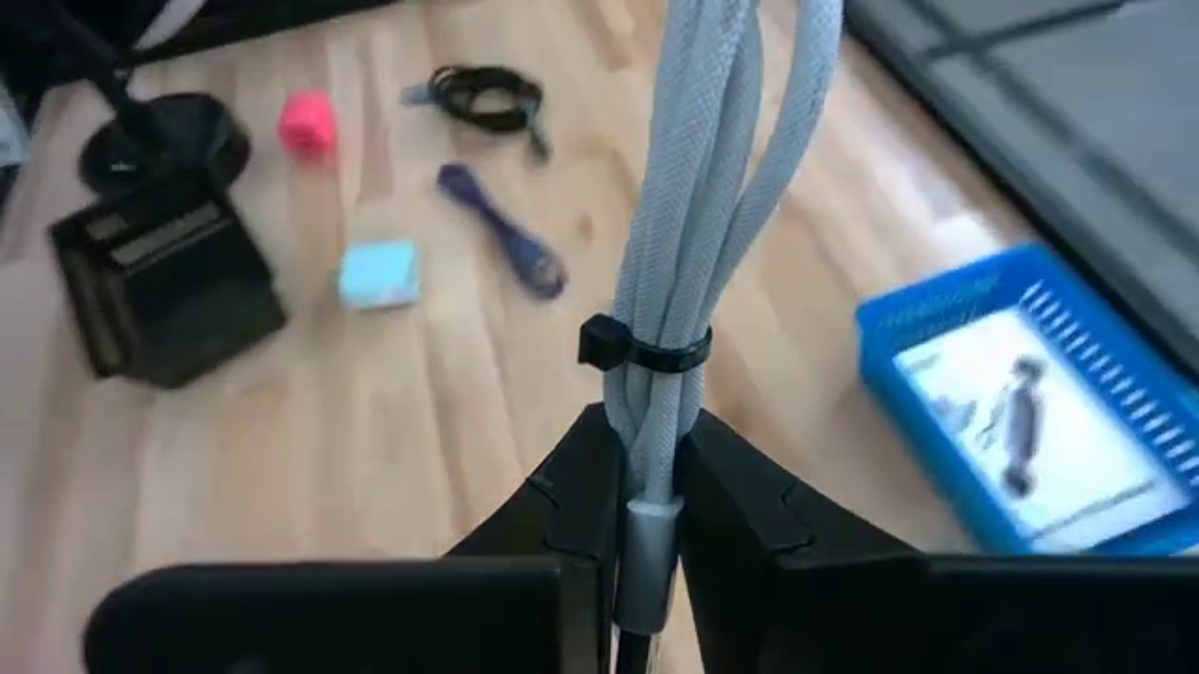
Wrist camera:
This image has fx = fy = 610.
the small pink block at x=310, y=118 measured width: 4.2 centimeters
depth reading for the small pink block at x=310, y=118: 47.6 centimeters
